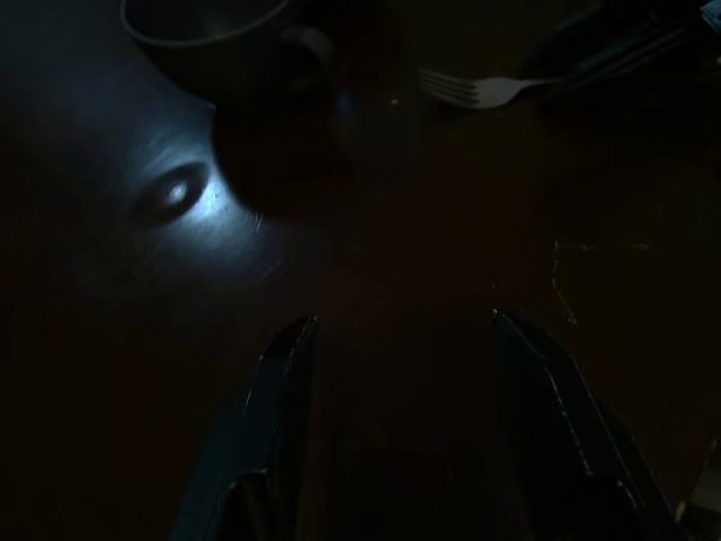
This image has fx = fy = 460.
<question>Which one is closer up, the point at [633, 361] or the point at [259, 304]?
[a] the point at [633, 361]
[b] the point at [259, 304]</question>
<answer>a</answer>
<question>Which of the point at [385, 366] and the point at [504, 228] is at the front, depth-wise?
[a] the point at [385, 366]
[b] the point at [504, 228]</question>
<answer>a</answer>
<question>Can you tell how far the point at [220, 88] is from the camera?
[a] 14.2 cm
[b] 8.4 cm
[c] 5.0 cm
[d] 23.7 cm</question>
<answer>d</answer>
